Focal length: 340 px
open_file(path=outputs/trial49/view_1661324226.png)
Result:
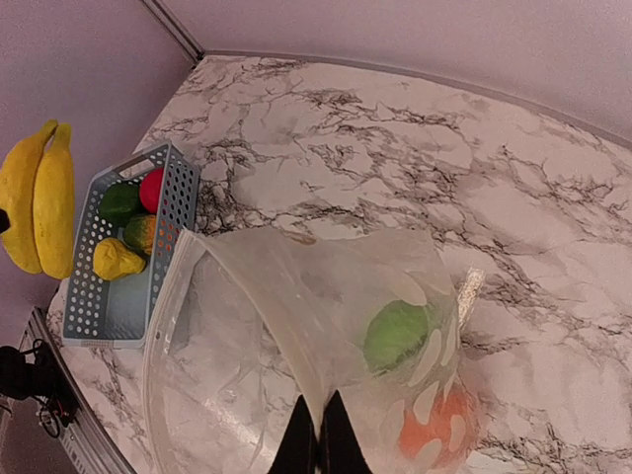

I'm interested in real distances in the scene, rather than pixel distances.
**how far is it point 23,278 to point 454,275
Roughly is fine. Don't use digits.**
Thirty-three inches.

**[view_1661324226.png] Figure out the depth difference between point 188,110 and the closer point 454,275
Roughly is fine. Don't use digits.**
Eleven inches.

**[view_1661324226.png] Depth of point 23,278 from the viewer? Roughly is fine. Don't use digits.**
Twenty-three inches.

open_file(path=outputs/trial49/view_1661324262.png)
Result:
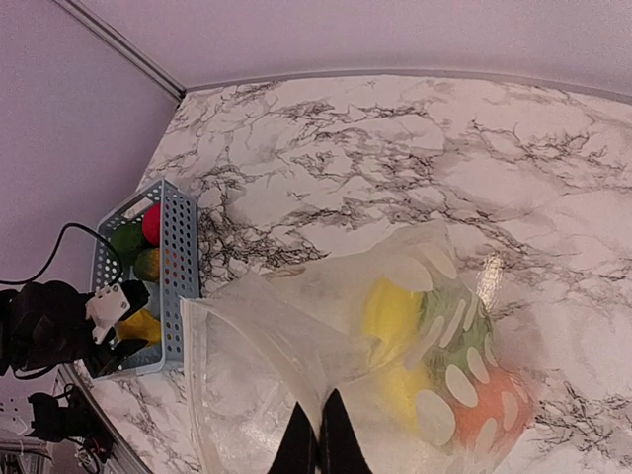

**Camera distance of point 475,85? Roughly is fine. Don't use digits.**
Fifteen inches.

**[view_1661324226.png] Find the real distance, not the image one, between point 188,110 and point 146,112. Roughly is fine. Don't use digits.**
Seven inches.

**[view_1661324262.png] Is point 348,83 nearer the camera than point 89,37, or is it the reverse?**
Point 348,83.

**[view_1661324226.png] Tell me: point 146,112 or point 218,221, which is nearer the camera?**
Point 218,221.

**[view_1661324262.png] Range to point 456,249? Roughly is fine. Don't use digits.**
Thirteen inches.

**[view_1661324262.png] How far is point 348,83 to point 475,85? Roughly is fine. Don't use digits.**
Eight inches.

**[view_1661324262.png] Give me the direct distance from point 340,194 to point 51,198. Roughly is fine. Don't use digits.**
Twenty-four inches.

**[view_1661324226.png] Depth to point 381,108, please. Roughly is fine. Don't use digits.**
Seventeen inches.

